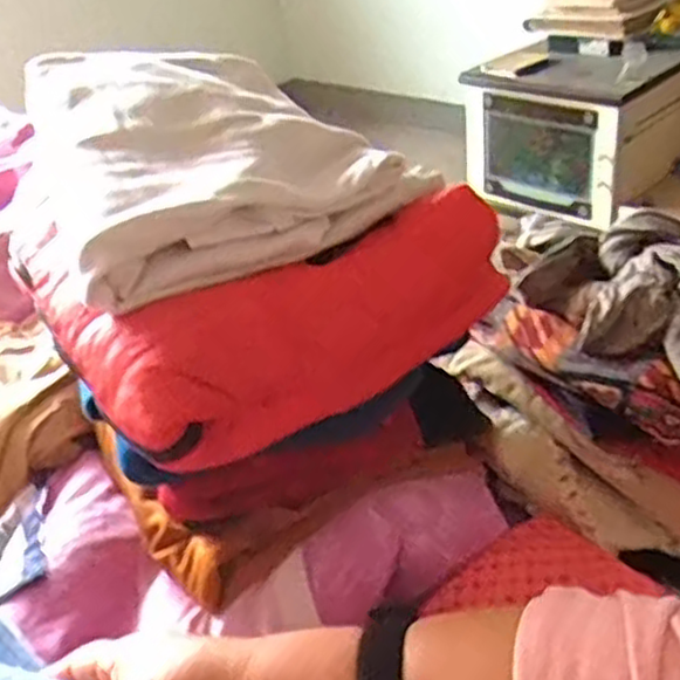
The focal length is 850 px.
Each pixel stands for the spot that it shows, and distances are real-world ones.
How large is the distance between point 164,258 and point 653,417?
0.298 metres

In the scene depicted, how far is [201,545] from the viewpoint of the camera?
20.55 inches

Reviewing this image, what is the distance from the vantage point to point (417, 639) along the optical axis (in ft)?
1.136

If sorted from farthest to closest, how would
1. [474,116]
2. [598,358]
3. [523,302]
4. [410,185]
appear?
[474,116], [523,302], [598,358], [410,185]

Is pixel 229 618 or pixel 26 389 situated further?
pixel 26 389

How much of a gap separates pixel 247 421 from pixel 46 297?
0.152m

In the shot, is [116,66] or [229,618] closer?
[229,618]

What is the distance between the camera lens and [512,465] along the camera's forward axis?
1.979 ft

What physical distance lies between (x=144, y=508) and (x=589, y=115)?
5.020 feet

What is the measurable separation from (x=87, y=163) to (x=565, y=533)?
375mm

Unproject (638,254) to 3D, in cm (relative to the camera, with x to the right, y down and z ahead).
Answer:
(21.2, -6.1, 59.3)

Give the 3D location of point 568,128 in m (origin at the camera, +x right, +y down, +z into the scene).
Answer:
(0.513, -0.476, 1.883)

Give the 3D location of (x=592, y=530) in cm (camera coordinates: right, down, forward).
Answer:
(16.8, 12.7, 55.8)

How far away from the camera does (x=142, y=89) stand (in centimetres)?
52.3

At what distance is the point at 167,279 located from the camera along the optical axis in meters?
0.451

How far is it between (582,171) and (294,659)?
69.10 inches

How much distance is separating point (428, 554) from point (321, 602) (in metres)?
0.076

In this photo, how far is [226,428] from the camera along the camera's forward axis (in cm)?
43.1

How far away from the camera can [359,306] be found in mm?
438

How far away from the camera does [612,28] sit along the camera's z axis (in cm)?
160.3

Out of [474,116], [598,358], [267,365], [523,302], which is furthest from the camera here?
[474,116]

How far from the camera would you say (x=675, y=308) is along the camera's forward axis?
541 millimetres

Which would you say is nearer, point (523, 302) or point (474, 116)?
point (523, 302)
